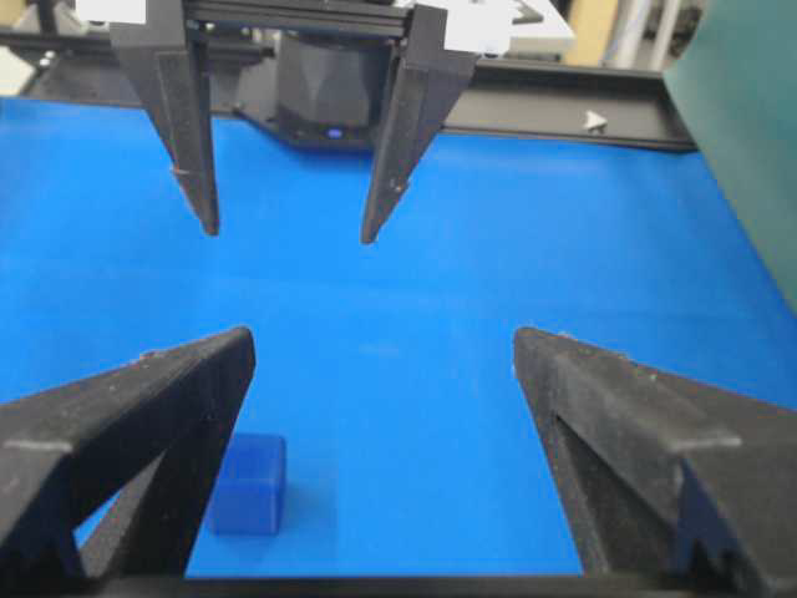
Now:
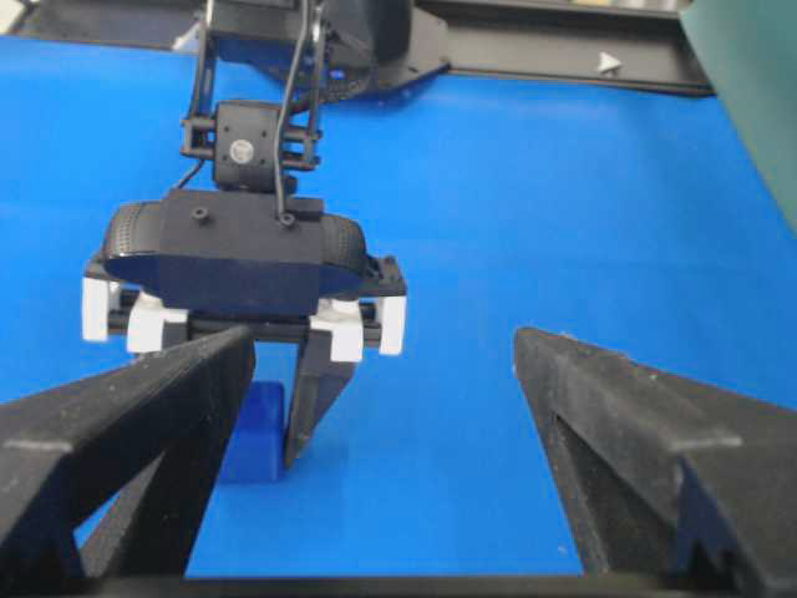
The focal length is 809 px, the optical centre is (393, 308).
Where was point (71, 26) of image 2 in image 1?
[79, 88]
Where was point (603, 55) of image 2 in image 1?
[589, 113]
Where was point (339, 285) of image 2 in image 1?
moved
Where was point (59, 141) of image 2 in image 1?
[65, 198]
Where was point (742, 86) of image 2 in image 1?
[724, 143]
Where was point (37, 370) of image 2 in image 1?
hidden
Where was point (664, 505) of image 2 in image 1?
on the gripper
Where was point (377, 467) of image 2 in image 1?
[370, 515]
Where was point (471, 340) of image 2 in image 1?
[462, 390]
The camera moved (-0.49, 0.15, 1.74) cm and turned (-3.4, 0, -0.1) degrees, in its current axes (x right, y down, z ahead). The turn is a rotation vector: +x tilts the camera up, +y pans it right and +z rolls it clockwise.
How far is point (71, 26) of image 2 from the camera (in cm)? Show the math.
In image 1: (79, 88)
Lens distortion: small
Without the rotation = (79, 88) rotated by (3.4, 0, 0.1) degrees = (74, 35)
Shift in y = 35 - 26 = 9 px, too small to triangulate
Depth by eye: about 75.4 cm
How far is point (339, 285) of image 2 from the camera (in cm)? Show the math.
In image 1: it moved, so can't triangulate
Depth by eye: about 32.0 cm
